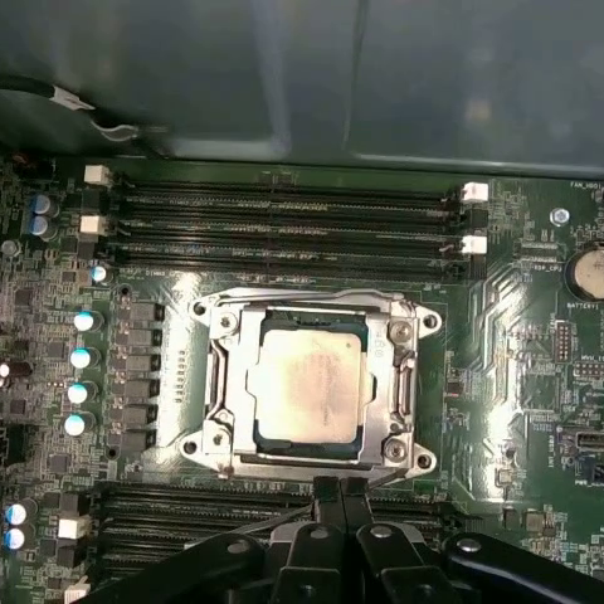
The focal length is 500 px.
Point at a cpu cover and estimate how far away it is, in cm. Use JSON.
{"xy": [393, 378], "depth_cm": 19.5}
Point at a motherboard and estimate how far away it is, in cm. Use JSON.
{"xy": [514, 327], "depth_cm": 20.2}
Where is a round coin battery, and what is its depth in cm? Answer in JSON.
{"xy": [597, 271], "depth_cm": 19.8}
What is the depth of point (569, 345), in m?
0.20
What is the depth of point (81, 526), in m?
0.18
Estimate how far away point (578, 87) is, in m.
0.14
